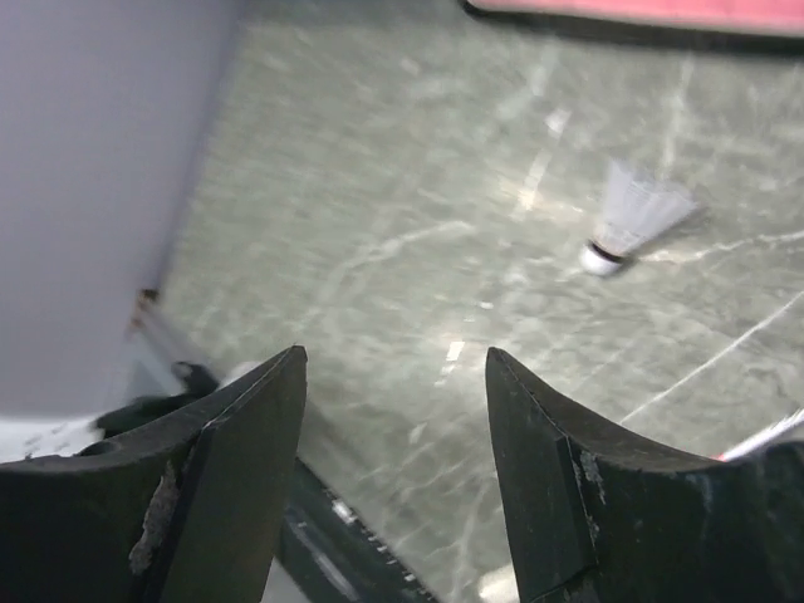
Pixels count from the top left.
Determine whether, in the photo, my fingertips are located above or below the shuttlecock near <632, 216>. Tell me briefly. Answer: The fingertips appear below the shuttlecock near <632, 216> in the photo.
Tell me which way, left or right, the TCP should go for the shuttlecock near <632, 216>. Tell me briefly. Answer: Right, as far as I can tell.
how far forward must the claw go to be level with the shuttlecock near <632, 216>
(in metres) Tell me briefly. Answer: 0.198 metres along the approach axis.
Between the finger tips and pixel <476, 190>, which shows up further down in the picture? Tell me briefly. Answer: In the picture, the finger tips appear further down.
